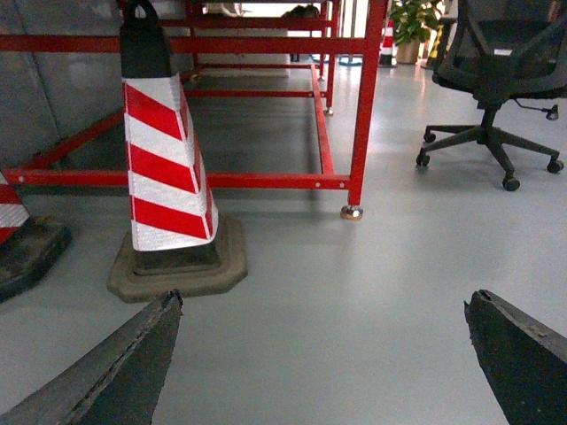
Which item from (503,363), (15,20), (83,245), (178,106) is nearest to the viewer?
(503,363)

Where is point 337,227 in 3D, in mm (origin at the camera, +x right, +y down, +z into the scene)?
(160, 25, 1194)

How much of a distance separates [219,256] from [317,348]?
0.371 m

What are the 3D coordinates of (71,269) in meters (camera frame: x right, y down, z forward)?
(-0.617, 0.141, 0.997)

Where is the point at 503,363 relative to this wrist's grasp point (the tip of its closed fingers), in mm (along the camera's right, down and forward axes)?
(42, 12, -17)

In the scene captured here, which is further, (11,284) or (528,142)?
(528,142)

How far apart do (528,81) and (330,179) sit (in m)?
0.863

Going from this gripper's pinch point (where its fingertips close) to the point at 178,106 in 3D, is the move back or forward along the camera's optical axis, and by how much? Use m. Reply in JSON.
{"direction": "forward", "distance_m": 0.695}

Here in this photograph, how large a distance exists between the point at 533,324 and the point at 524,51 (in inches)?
60.04

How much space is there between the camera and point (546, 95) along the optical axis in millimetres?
1391

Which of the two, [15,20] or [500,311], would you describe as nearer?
[500,311]

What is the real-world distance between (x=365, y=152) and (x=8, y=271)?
3.407 feet

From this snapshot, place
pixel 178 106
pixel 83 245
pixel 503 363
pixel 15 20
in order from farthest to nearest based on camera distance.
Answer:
pixel 15 20 > pixel 83 245 > pixel 178 106 > pixel 503 363

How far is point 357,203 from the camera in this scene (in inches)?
48.42

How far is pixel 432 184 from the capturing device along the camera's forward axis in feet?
4.904

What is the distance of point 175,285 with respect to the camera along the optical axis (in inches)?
35.48

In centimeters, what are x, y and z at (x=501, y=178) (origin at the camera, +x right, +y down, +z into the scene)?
(93.7, -18.3, 155.5)

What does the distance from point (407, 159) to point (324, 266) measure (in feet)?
3.125

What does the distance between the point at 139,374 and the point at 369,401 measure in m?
0.698

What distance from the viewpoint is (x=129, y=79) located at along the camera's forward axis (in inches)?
29.51

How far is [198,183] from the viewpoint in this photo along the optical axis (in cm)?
88.3

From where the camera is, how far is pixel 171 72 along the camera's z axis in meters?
0.768

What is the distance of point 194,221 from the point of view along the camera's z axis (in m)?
0.899

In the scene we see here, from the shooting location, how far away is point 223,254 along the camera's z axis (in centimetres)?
100.8

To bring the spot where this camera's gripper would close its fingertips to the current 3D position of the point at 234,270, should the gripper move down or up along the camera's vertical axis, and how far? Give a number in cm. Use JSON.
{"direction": "down", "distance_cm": 11.4}

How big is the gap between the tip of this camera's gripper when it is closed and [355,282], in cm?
89.1

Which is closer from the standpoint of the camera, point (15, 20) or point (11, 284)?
point (11, 284)
